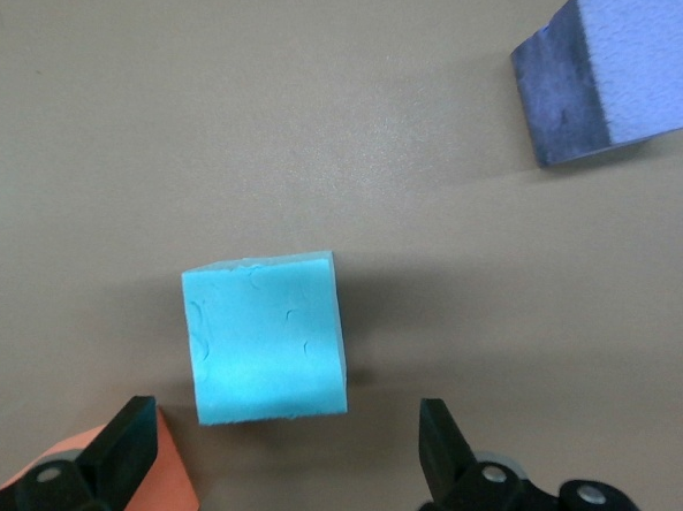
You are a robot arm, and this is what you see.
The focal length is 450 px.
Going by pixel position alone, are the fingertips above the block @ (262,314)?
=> No.
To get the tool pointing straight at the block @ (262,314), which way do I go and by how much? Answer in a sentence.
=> Jog 10 mm to the left and 34 mm up.
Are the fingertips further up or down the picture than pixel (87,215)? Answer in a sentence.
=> The fingertips are further down in the picture.
